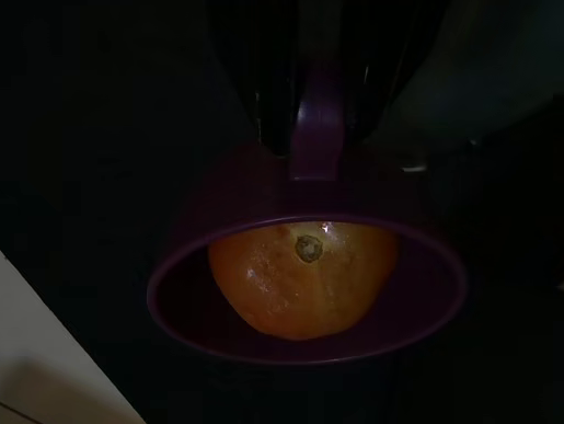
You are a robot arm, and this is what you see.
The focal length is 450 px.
- Range to pixel (325, 158) in mm?
- about 88 millimetres
- If I'm looking through this camera, how far away is pixel (303, 88) in mm?
- about 78 millimetres
- How far into the scene is pixel (245, 66), counting from the camera in mm?
- about 74 millimetres
- please estimate depth for pixel (242, 84)
Give it in mm.
- about 77 millimetres
- How far does the camera sit from pixel (301, 170) in mm?
- about 91 millimetres
- How far does the camera sit from pixel (348, 129) in mm?
- about 85 millimetres
